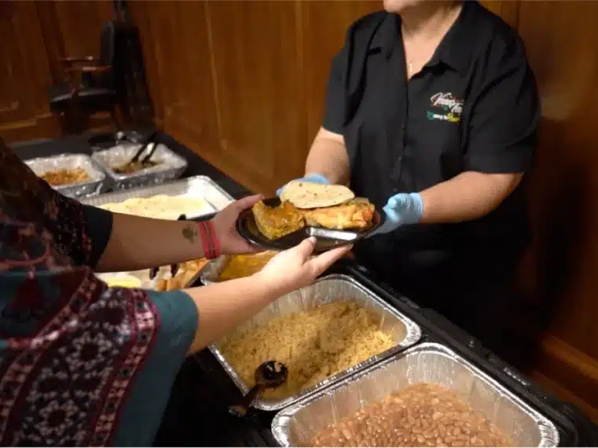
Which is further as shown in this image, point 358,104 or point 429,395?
point 358,104

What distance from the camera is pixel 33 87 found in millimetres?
4352

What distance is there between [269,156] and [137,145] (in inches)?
30.1

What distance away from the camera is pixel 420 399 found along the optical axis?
41.4 inches

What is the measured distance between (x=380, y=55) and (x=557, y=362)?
1.20 metres

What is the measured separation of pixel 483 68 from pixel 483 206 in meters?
0.31

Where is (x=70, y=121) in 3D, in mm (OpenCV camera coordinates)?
(-1606, -721, 4190)

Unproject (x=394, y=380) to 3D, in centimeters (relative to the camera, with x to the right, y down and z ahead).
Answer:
(18, 29, 109)

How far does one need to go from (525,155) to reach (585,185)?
476mm

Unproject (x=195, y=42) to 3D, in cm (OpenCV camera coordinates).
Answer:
(-61, -106, 344)

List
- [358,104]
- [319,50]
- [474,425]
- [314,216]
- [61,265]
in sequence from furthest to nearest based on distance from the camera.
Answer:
1. [319,50]
2. [358,104]
3. [314,216]
4. [474,425]
5. [61,265]

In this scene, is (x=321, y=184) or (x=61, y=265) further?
(x=321, y=184)

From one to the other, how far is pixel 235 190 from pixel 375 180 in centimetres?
78

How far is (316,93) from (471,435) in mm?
1852

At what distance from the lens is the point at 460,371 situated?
1038 mm

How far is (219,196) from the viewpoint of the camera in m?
2.12

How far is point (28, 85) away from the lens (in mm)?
4329

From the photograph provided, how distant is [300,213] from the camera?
4.05ft

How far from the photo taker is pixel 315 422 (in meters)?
1.01

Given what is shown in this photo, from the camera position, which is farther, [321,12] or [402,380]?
[321,12]

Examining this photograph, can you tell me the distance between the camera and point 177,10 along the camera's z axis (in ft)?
11.6

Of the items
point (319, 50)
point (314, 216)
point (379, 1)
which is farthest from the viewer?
point (319, 50)

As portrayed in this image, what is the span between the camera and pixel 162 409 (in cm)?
80
